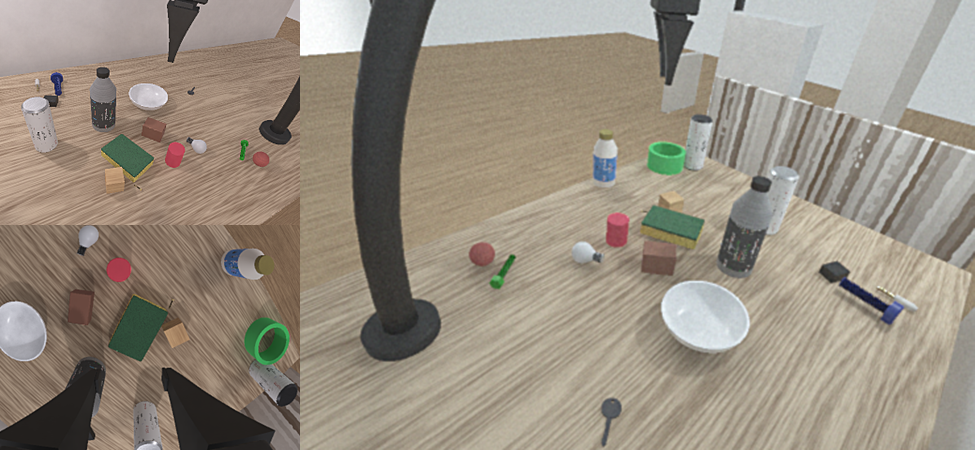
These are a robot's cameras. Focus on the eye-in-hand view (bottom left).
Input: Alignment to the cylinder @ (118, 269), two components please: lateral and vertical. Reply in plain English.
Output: The planar move that aligns the end effector with the cylinder @ (118, 269) is 1.9 cm left and 6.3 cm up.
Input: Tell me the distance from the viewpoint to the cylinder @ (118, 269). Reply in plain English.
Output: The photo places the cylinder @ (118, 269) at a depth of 35.8 cm.
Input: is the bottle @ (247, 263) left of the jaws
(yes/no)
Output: No
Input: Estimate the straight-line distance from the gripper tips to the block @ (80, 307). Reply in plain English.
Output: The straight-line distance between the gripper tips and the block @ (80, 307) is 26.4 cm.
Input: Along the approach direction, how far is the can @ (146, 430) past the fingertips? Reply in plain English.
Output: Depth-wise, along the approach, the can @ (146, 430) lies in front of the fingers by 19.4 cm.
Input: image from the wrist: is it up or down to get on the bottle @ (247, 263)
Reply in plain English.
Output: In the camera picture, the jaws need to travel toward the bottle @ (247, 263) by going up.
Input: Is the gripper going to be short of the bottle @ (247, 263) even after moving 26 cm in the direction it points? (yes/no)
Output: No
